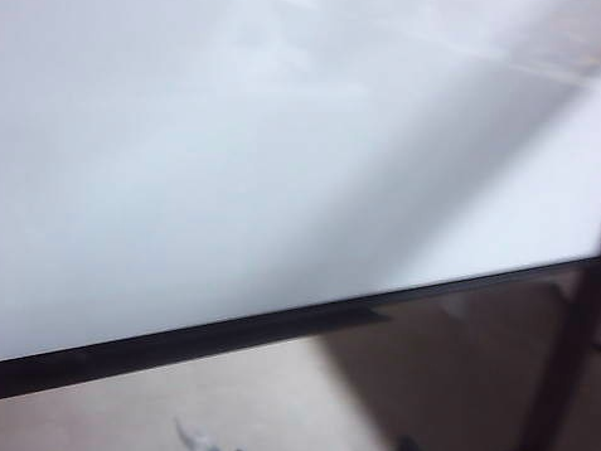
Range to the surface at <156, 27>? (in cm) Somewhere near 36.6 cm.
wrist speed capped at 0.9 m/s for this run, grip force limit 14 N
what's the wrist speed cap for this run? The wrist speed is capped at 0.9 m/s.
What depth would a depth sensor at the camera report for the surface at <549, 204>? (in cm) 61.0 cm.
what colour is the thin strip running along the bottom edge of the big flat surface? black
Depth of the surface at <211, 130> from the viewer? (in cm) Looks like 41.2 cm.
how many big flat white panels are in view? one
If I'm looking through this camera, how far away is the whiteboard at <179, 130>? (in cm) I'd estimate 40.3 cm.
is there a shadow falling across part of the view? Yes, a shadow falls across part of it.
